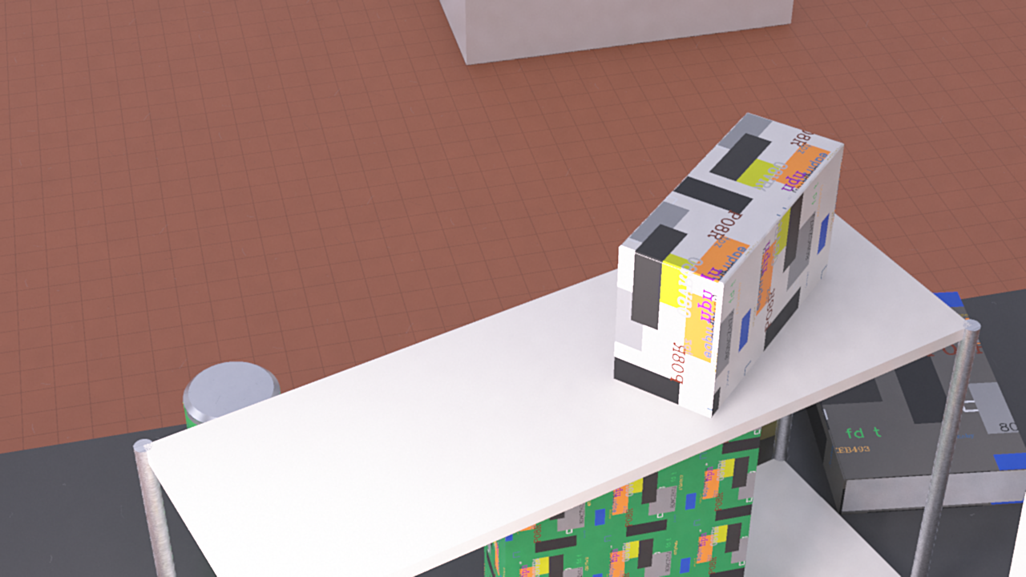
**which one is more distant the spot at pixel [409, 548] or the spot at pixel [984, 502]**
The spot at pixel [984, 502].

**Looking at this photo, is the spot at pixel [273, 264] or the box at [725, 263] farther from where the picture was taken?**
The spot at pixel [273, 264].

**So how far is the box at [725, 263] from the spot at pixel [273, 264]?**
5.9 ft.

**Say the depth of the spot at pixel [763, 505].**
4.2 ft.

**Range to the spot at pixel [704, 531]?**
3.7 ft.

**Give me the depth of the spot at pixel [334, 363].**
8.3 ft.

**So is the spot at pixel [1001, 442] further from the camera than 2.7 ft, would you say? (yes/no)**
Yes.

